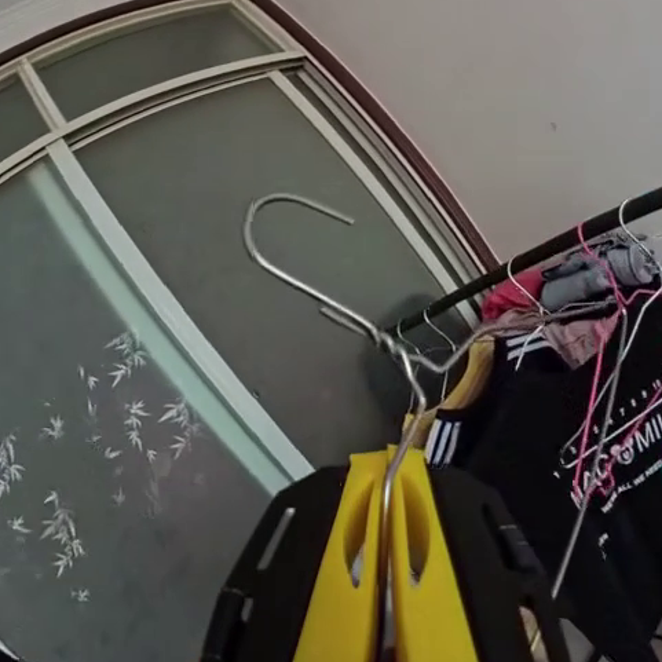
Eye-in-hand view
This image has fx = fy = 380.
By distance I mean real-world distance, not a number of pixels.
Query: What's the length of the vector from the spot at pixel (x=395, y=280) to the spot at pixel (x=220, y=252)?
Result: 52.4 centimetres.
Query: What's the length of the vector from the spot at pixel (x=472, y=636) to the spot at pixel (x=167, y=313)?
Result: 90.6 centimetres.
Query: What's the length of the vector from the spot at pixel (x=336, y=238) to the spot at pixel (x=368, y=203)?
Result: 19.5 centimetres.
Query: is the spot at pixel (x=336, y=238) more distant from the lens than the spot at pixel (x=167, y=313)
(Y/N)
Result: Y.
